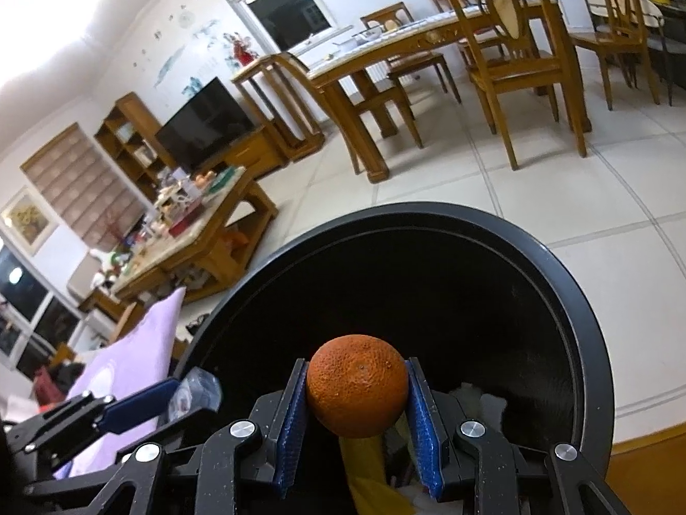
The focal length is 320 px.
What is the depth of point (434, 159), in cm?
167.7
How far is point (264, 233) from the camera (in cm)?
211.9
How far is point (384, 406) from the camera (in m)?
0.10
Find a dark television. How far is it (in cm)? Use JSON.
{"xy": [212, 120], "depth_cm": 274.2}
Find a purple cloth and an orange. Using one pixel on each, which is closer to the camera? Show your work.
Purple cloth: pixel (138, 361), depth ≈ 28.8 cm
Orange: pixel (357, 375), depth ≈ 9.6 cm
Depths: 9.6 < 28.8
Closer to the camera: orange
